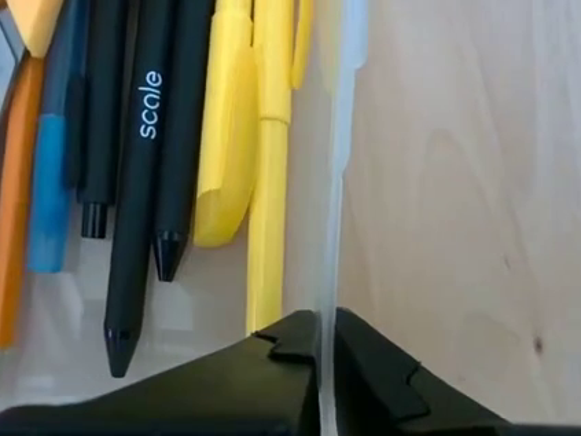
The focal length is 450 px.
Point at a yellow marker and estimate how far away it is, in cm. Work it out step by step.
Location: (225, 176)
Edges: (204, 121), (256, 126)
Span in the image = sqrt((256 - 204)^2 + (126 - 121)^2) = 52 px
Physical span ≈ 1.4 cm
Depth = focal length * physical span / span in the image = 450 * 1.4 / 52 = 12.1 cm
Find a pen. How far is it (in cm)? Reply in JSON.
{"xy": [135, 215], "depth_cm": 12.1}
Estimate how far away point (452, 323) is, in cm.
12.1
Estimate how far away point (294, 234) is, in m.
0.128
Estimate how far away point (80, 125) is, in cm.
12.1
